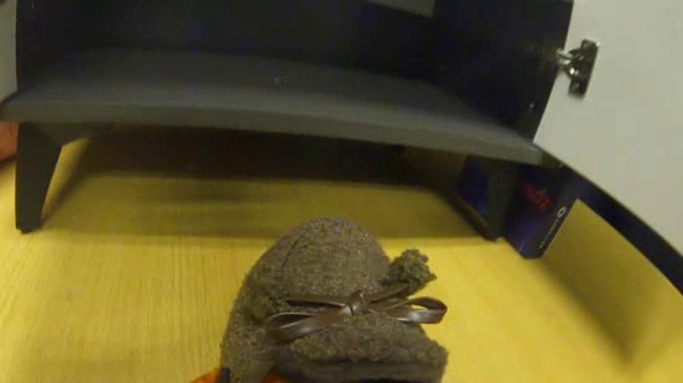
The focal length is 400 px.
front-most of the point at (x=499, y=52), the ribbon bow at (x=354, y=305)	ribbon bow at (x=354, y=305)
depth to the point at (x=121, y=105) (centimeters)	21
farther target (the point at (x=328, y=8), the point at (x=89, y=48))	point at (x=328, y=8)
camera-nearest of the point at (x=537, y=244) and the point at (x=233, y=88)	point at (x=233, y=88)
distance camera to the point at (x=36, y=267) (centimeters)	22
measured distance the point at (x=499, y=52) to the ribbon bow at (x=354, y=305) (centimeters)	42
